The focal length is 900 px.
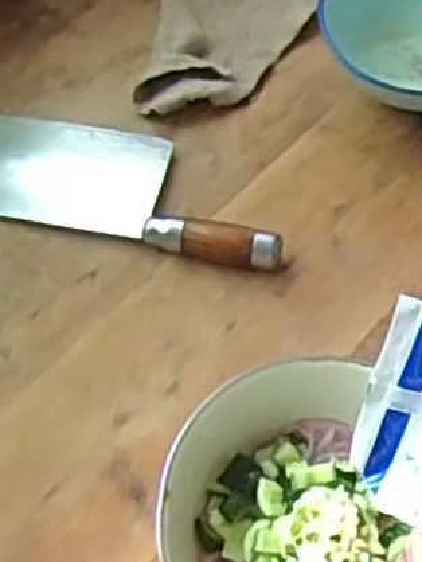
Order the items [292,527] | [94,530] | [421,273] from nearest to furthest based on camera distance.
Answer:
[292,527] → [94,530] → [421,273]

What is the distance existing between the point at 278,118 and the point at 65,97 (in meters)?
0.20

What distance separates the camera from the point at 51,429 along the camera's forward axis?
0.65m

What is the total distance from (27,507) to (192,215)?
10.40 inches

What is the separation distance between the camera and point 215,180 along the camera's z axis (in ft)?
2.54

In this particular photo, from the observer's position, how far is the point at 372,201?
74.5 centimetres

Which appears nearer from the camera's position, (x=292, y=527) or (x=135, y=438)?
(x=292, y=527)

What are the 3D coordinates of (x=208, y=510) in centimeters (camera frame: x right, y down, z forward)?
(-0.1, 15.0, 59.0)

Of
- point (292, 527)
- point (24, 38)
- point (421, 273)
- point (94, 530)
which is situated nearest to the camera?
point (292, 527)

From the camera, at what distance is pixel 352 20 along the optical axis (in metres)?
0.79

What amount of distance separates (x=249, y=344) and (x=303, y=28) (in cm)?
33.4

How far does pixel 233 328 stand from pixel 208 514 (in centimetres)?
15.6

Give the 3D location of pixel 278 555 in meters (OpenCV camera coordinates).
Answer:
(0.042, 0.168, 0.549)

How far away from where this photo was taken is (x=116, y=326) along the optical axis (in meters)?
0.70

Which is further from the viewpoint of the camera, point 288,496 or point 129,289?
point 129,289

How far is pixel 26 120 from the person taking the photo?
81.8 centimetres

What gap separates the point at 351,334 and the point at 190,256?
142mm

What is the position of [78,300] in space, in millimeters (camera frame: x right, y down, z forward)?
(-103, 15, 711)

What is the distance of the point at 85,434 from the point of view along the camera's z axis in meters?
0.65

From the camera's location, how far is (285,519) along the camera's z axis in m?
0.55

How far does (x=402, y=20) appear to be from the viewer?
0.80m

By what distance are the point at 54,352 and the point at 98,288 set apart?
0.210ft

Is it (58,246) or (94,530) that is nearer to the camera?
(94,530)
